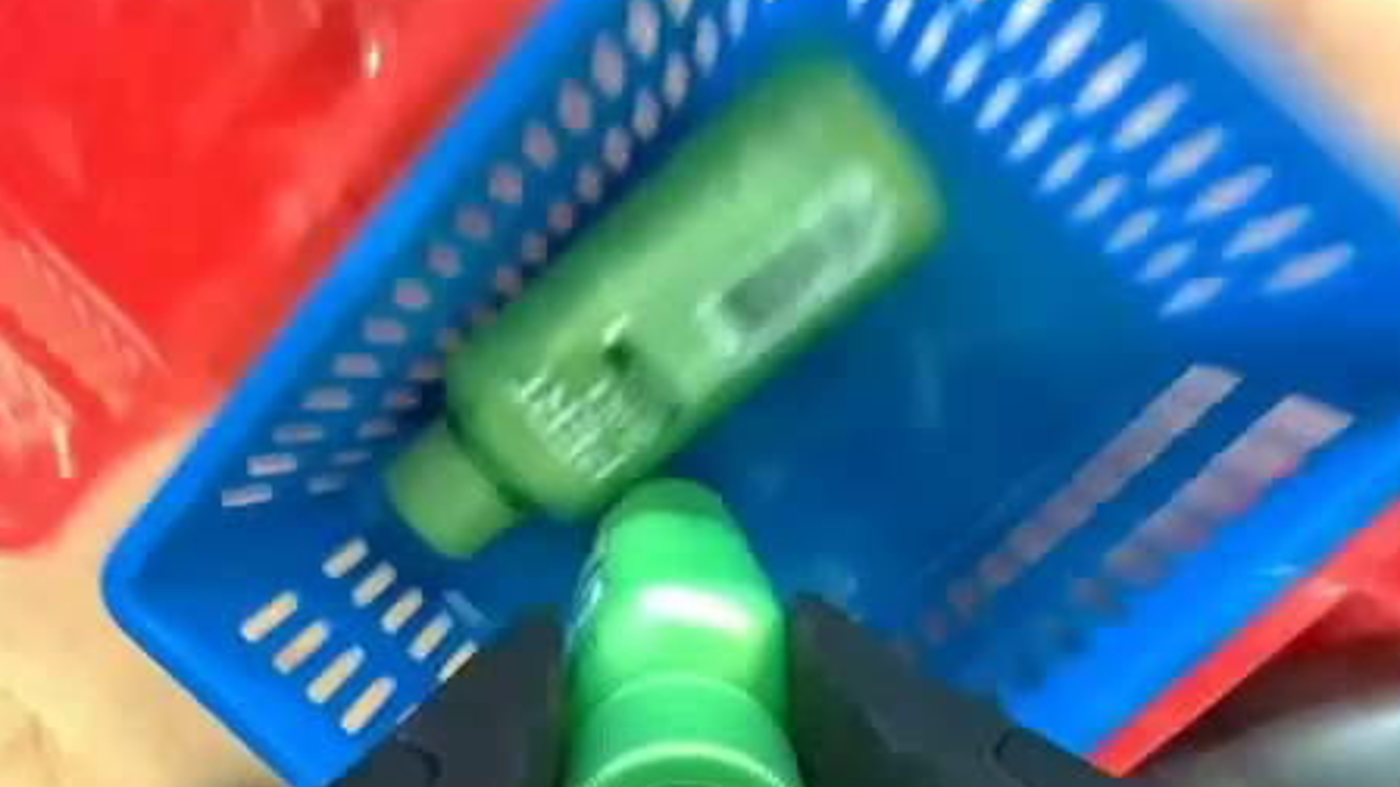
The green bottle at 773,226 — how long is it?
10.0 cm.
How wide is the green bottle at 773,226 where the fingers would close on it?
3.4 cm.
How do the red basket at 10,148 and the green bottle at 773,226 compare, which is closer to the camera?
The green bottle.
